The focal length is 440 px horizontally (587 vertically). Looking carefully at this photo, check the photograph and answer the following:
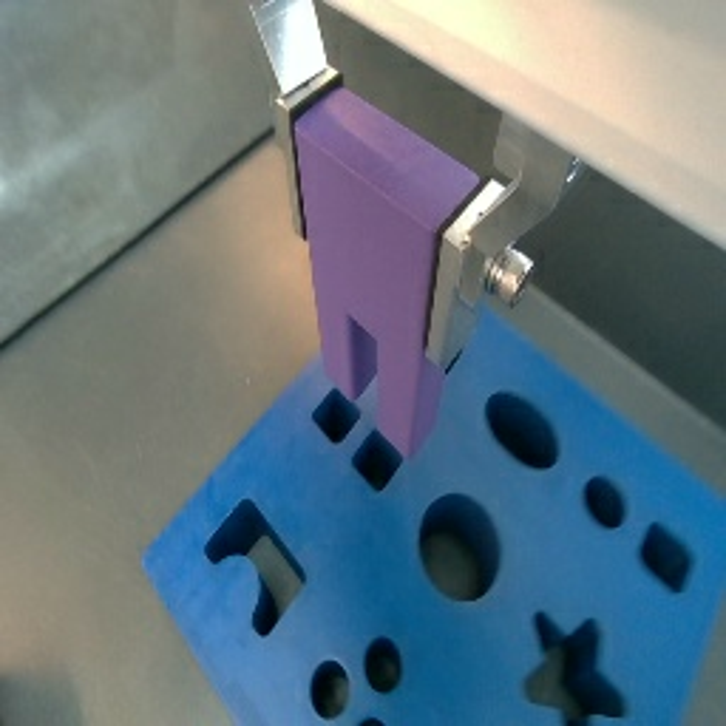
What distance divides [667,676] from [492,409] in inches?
5.00

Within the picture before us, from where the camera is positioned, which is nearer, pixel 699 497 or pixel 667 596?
pixel 667 596

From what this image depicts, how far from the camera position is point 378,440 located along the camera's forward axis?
0.870 feet

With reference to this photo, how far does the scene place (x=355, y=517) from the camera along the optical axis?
0.236 metres

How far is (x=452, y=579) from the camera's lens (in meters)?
0.265

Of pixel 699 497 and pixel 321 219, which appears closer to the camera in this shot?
pixel 321 219

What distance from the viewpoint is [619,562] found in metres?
0.221

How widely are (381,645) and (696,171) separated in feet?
0.671

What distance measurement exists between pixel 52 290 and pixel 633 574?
0.438 meters

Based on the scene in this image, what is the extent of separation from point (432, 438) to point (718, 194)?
0.199 metres

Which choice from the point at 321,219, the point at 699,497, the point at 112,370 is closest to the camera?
the point at 321,219

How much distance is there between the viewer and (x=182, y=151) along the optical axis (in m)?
0.419

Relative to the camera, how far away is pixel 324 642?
21.0cm

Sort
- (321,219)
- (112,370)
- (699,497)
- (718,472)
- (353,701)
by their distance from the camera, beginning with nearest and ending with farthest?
(321,219) → (353,701) → (699,497) → (718,472) → (112,370)

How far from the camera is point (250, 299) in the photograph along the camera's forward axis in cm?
36.7

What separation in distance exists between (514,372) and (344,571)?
0.445ft

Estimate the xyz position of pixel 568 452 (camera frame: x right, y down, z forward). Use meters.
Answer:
(0.120, 0.038, 0.247)

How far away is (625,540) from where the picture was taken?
22.6cm

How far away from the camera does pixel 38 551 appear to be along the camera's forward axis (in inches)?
11.14

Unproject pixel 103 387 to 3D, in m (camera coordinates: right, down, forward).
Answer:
(-0.192, 0.014, 0.335)

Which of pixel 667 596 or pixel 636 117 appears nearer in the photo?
pixel 636 117

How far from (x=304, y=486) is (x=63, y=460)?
0.190m

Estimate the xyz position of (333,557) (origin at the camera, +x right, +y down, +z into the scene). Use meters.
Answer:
(-0.011, 0.075, 0.228)
